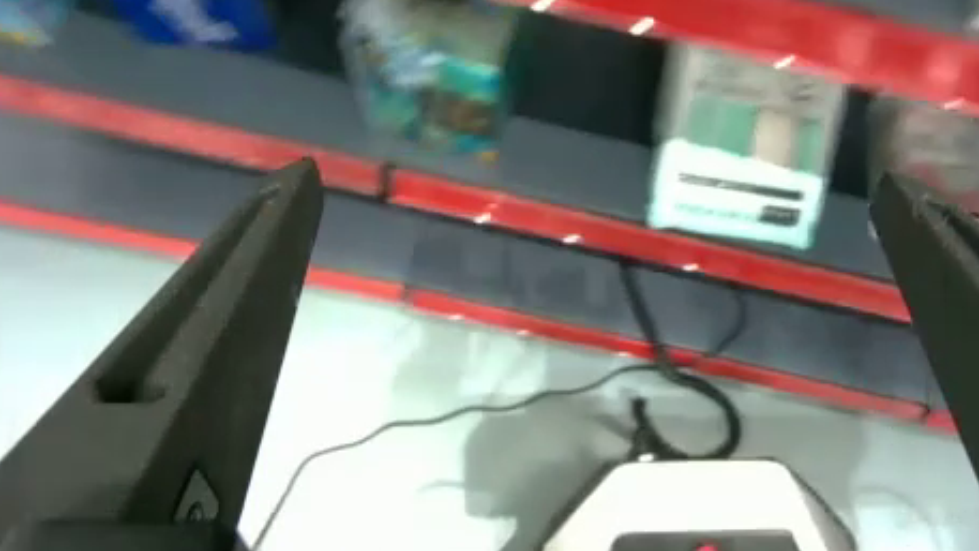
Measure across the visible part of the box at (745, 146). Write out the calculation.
Real size: about 18.0 cm
Edges: (661, 134), (830, 160)
Apparent size = sqrt((830 - 661)^2 + (160 - 134)^2) = 171 px
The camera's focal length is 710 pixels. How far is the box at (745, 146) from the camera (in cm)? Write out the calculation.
Distance = focal length * real size / apparent size = 710 * 18.0 / 171 = 74.7 cm
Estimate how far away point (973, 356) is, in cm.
9.8
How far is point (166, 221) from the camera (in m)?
1.07
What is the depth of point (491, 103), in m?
0.62
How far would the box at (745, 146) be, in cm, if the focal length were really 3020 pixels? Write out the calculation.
Distance = focal length * real size / apparent size = 3020 * 18.0 / 171 = 317.9 cm
